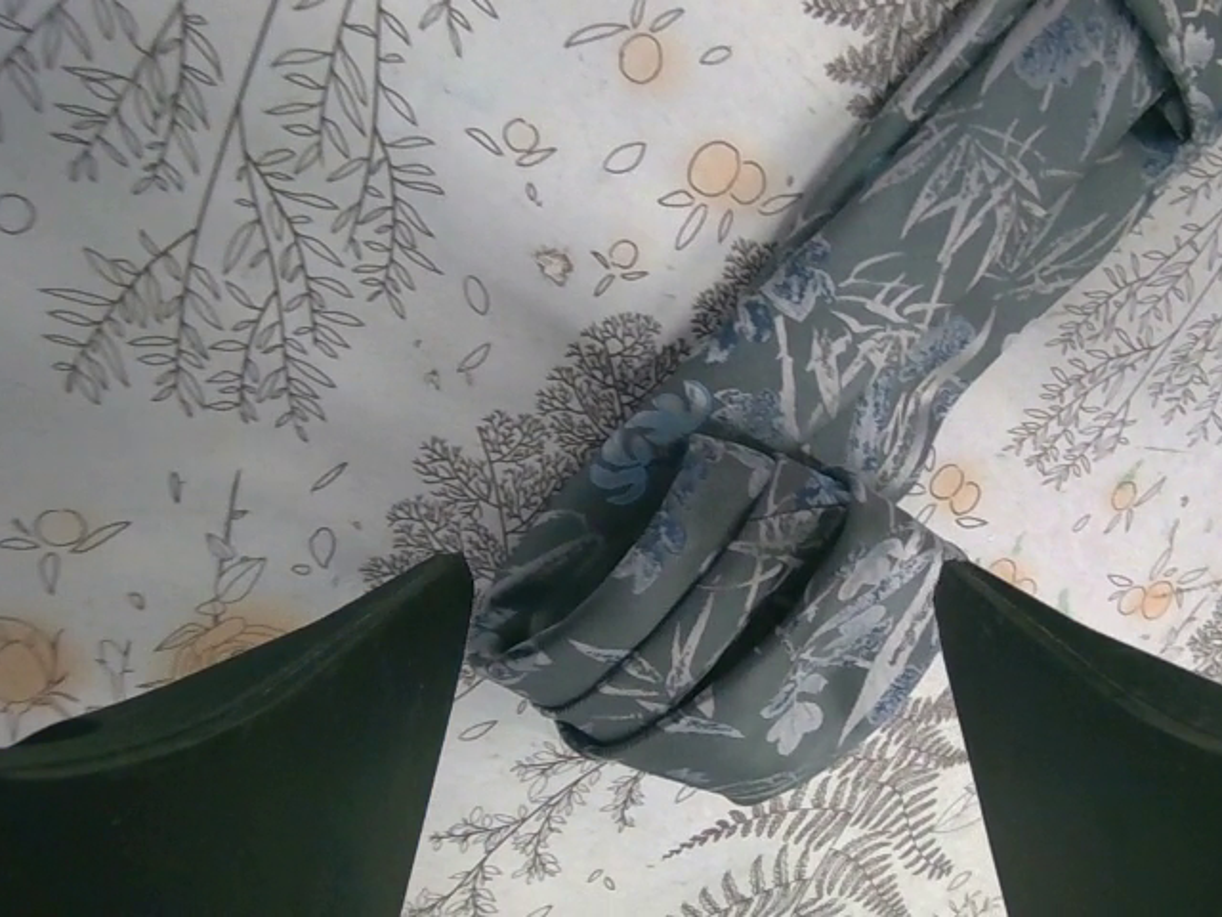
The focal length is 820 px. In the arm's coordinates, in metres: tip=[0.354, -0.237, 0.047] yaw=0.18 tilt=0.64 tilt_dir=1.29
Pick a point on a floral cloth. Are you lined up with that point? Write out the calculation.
Floral cloth: pixel (715, 593)
Going straight down, the gripper lands at: (706, 570)
Offset right in the image ≈ 0.001 m
Offset up in the image ≈ -0.002 m
Image right, in the arm's axes = (cos(yaw), sin(yaw)) = (cos(0.18), sin(0.18)) = (0.984, 0.179)
Image up, in the arm's axes = (-sin(yaw), cos(yaw)) = (-0.179, 0.984)
Move = offset right * image right + offset up * image up = 0.001 * (0.984, 0.179) + (-0.002) * (-0.179, 0.984) = (0.001, -0.002) m
New position = tip + move = (0.354, -0.237) + (0.001, -0.002) = (0.355, -0.239) m
Distance to move = sqrt(0.001^2 + (-0.002)^2) = 0.002 m
Lined up (within 0.02 m)? 0.002 < 0.02, so yes
